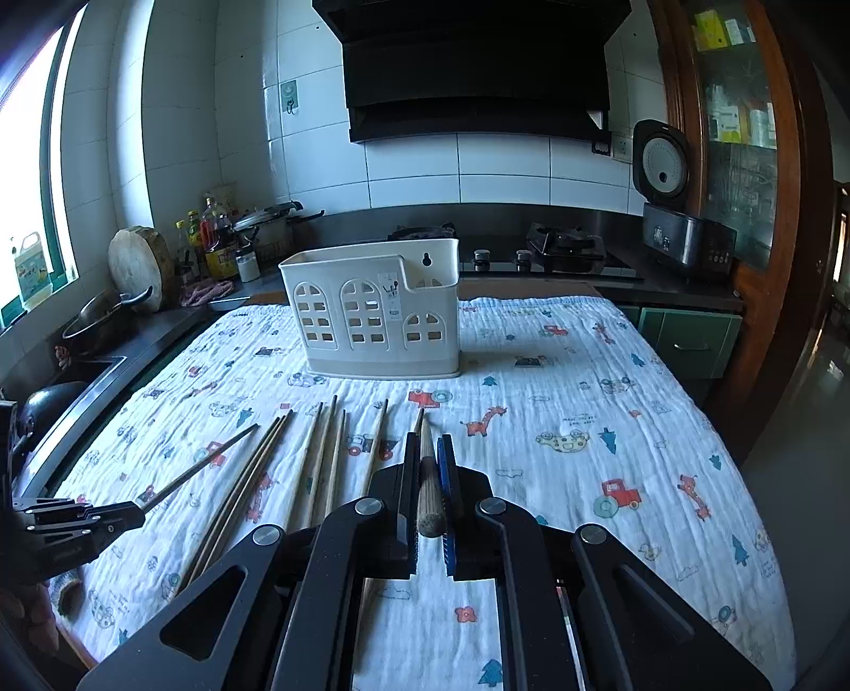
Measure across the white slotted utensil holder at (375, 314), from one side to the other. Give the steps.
Real size ~ 15.8 cm
Edge pixels: (368, 245), (374, 378)
Size in pixels = sqrt((374 - 368)**2 + (378 - 245)**2) = 133 px
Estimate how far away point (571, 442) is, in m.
0.269
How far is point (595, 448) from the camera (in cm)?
25.9
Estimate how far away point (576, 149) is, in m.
0.903
